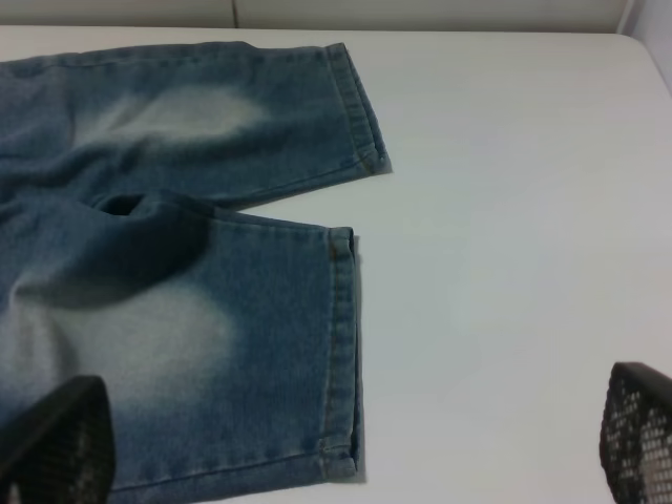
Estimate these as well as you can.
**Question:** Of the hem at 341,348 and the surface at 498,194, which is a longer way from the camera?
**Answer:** surface at 498,194

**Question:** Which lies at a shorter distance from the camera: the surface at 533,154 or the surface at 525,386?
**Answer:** surface at 525,386

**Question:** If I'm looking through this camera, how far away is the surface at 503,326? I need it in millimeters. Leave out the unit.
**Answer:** 441

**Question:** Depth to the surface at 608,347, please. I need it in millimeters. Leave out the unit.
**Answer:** 432

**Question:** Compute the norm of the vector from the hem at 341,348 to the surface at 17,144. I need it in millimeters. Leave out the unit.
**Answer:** 326

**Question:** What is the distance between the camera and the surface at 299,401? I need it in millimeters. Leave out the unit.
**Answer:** 394

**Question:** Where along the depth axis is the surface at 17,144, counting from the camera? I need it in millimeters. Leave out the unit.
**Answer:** 530

